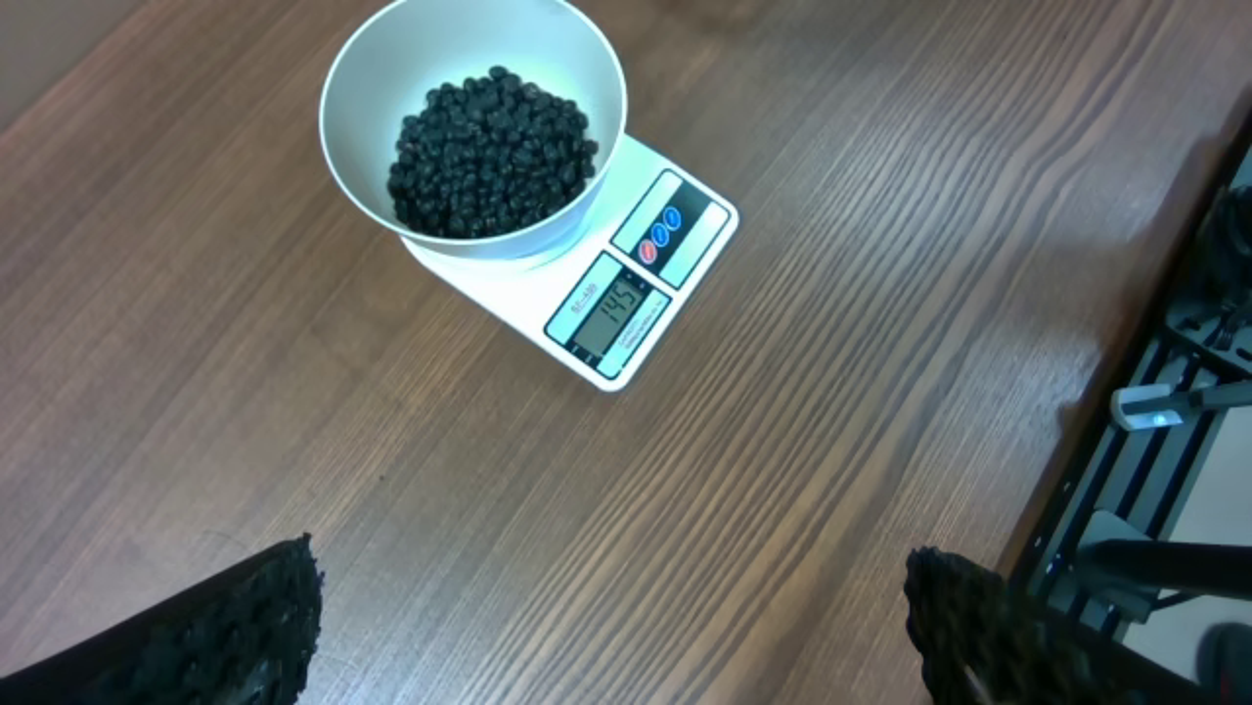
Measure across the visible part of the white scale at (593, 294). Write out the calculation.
Real size ≈ 15.0 cm
Opposite edges: (509, 323), (636, 142)
Apparent size = √((636 - 509)² + (323 - 142)²) = 221 px
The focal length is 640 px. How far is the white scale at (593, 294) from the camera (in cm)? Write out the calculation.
Distance from the camera = focal length × real size / apparent size = 640 × 15.0 / 221 = 43.4 cm
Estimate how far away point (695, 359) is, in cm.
41.8
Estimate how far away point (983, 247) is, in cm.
44.1
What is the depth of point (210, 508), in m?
0.390
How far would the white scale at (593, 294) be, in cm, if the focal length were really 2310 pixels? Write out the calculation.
Distance from the camera = focal length × real size / apparent size = 2310 × 15.0 / 221 = 156.8 cm
